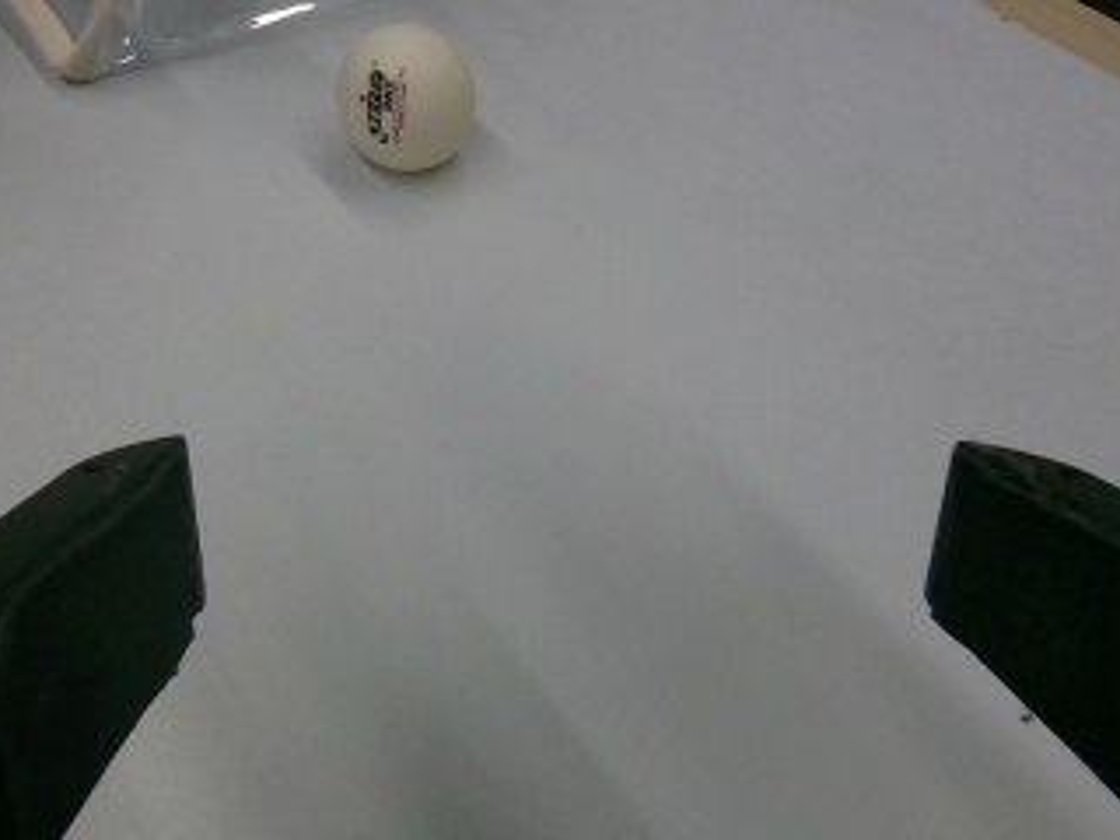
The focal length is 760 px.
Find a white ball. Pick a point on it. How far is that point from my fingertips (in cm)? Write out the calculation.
Where the fingertips would meet: at (559, 463), depth ≈ 11.2 cm
White ball: at (404, 85), depth ≈ 20.3 cm
Forward = object depth − fingertip depth = 20.3 − 11.2 = 9.1 cm
Right of the fingertips ≈ -3.4 cm
Down from the fingertips ≈ -9.6 cm
Straight-line distance = √(forward² + right² + down²) = √(9.1² + (-3.4)² + (-9.6)²) = 13.7 cm
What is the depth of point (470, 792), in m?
0.14
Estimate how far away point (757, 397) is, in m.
0.20
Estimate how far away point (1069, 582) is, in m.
0.07
